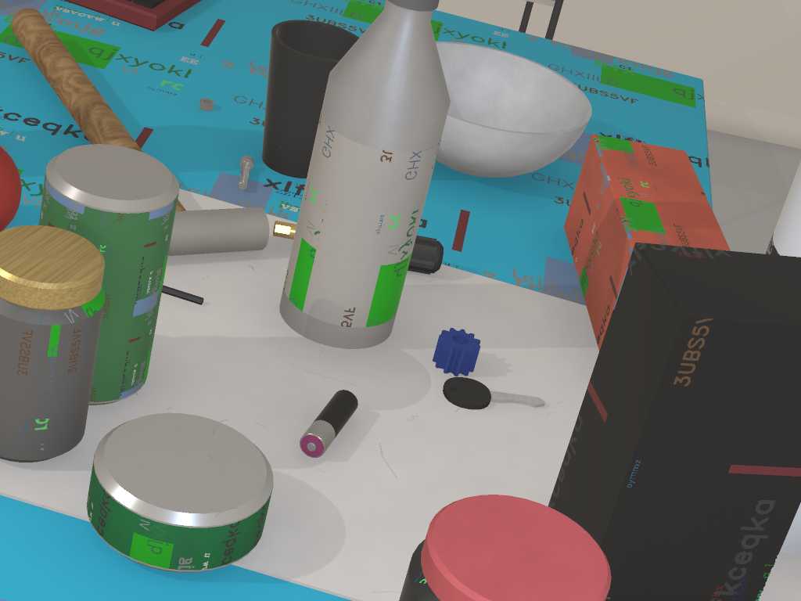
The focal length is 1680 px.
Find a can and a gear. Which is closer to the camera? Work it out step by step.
Can: at (179, 492), depth ~ 76.7 cm
Gear: at (456, 352), depth ~ 96.6 cm
Compare the depths: 76.7 < 96.6
Closer to the camera: can
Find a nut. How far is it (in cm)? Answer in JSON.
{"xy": [206, 104], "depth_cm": 120.4}
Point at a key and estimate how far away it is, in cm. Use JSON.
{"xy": [481, 394], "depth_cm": 95.4}
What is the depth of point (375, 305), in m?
0.96
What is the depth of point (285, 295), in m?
0.98
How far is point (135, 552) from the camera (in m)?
0.77
